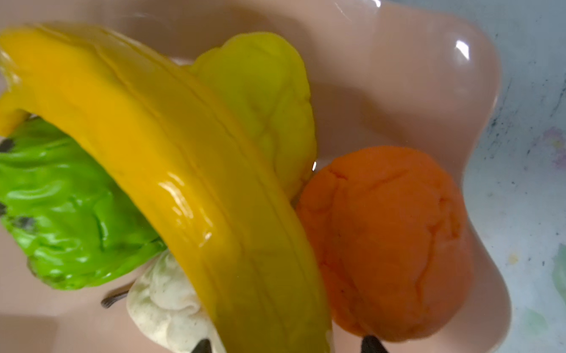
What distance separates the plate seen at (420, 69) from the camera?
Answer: It's roughly 0.117 m from the lens.
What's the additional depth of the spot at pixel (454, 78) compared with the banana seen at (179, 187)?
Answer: Something like 0.045 m.
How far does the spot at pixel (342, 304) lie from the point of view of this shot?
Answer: 0.095 m.
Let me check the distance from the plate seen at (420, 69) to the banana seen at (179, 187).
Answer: Looks like 0.104 m.
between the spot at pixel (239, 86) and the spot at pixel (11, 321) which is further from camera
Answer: The spot at pixel (11, 321) sits farther back.
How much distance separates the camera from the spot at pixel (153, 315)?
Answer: The spot at pixel (153, 315) sits about 0.116 m away.
